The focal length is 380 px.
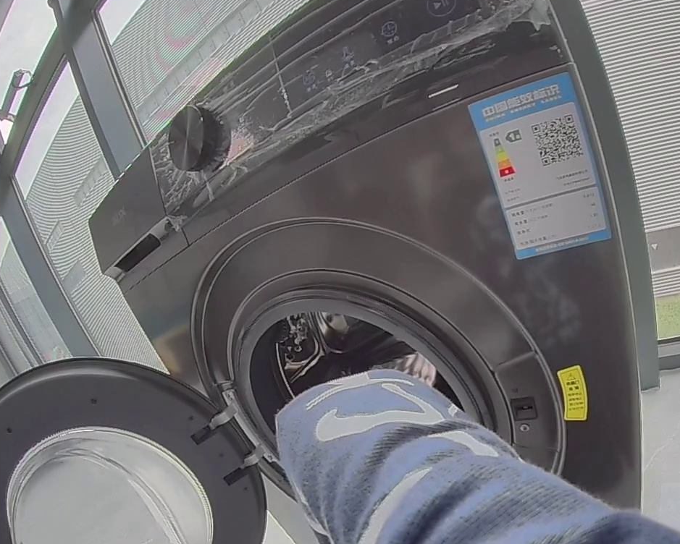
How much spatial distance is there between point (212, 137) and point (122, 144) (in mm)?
1373

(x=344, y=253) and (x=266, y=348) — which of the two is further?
(x=266, y=348)

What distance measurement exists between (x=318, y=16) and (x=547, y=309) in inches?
10.63

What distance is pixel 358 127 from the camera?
271mm

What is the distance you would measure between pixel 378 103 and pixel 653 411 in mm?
939

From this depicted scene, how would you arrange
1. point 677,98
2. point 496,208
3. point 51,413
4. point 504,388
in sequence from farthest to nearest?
point 677,98
point 51,413
point 504,388
point 496,208

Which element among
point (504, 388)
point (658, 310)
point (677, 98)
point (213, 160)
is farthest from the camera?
point (658, 310)

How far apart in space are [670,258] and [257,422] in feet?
3.398

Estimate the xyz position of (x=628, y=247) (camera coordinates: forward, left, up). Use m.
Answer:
(0.707, -0.637, 0.086)

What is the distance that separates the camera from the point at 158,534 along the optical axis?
1.257ft

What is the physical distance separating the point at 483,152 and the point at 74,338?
9.224 feet

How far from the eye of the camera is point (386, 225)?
0.290 meters

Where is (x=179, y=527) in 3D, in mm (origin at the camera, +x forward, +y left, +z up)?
(387, 214, -306)

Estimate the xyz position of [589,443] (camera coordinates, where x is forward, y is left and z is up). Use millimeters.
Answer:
(257, -215, -142)

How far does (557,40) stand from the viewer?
195mm

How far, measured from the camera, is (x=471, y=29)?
0.207 metres

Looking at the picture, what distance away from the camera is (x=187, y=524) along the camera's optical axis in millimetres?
404

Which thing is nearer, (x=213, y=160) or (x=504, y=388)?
(x=504, y=388)

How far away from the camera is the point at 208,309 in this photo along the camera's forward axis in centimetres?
43.9

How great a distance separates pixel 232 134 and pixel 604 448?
0.420 meters

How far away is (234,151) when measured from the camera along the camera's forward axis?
1.061 feet

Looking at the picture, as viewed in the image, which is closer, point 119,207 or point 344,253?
point 344,253

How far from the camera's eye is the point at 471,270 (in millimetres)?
268
